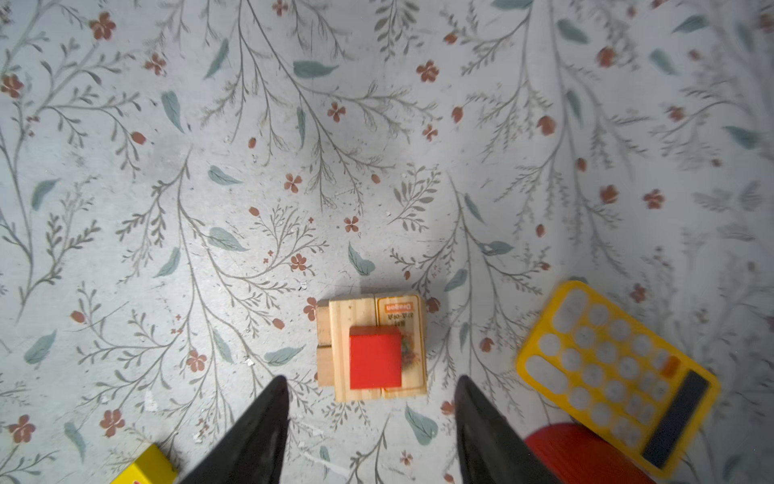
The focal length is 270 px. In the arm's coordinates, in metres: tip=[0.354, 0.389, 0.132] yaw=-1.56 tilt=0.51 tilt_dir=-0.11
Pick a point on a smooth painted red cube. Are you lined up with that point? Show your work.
Smooth painted red cube: pixel (375, 341)
Where the gripper would land: (364, 334)
Gap right in the picture: about 0.006 m
Gap up in the picture: about -0.004 m
Picture right, in the arm's axes = (cos(yaw), sin(yaw)) = (cos(-1.56), sin(-1.56)) = (0.011, -1.000)
Picture up, in the arm's axes = (-sin(yaw), cos(yaw)) = (1.000, 0.011)
Move = gap right * picture right + gap up * picture up = 0.006 * (0.011, -1.000) + (-0.004) * (1.000, 0.011) = (-0.004, -0.006) m
Goal = tip + move = (0.354, 0.389) + (-0.004, -0.006) = (0.350, 0.383) m
Length of the move = sqrt((-0.004)^2 + (-0.006)^2) = 0.007 m
Lined up (within 0.02 m)? 0.007 < 0.02, so yes
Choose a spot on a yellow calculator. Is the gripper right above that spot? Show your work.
Yellow calculator: pixel (603, 367)
Where the gripper would land: (364, 334)
Gap right in the picture: about 0.188 m
Gap up in the picture: about -0.040 m
Picture right, in the arm's axes = (cos(yaw), sin(yaw)) = (cos(-1.56), sin(-1.56)) = (0.011, -1.000)
Picture up, in the arm's axes = (-sin(yaw), cos(yaw)) = (1.000, 0.011)
Move = gap right * picture right + gap up * picture up = 0.188 * (0.011, -1.000) + (-0.040) * (1.000, 0.011) = (-0.038, -0.188) m
Goal = tip + move = (0.354, 0.389) + (-0.038, -0.188) = (0.316, 0.201) m
Length of the move = sqrt((-0.038)^2 + (-0.188)^2) = 0.192 m
Lined up (within 0.02 m)? 0.192 >= 0.02, so no
